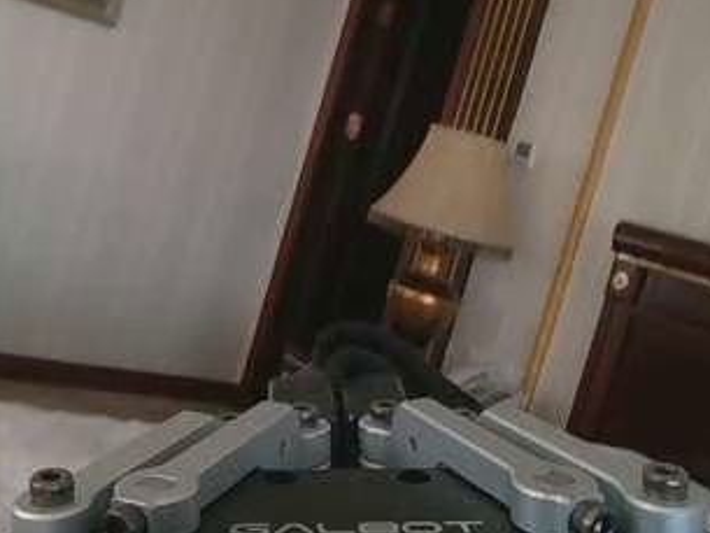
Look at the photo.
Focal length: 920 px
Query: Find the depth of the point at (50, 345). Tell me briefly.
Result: Roughly 3.42 m from the viewpoint.
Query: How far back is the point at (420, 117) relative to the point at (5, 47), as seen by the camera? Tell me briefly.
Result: 0.64 m.
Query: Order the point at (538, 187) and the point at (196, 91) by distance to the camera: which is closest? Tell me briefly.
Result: Pretty sure it's the point at (538, 187).
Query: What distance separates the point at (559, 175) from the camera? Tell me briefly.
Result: The point at (559, 175) sits about 2.65 m away.
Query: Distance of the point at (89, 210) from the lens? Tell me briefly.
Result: 3.38 m.
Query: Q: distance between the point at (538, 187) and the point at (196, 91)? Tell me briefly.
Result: Roughly 1.45 m in a straight line.
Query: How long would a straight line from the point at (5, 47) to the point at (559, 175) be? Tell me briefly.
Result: Straight line: 1.91 m.
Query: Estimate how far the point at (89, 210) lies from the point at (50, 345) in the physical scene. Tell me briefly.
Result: Around 0.53 m, point to point.
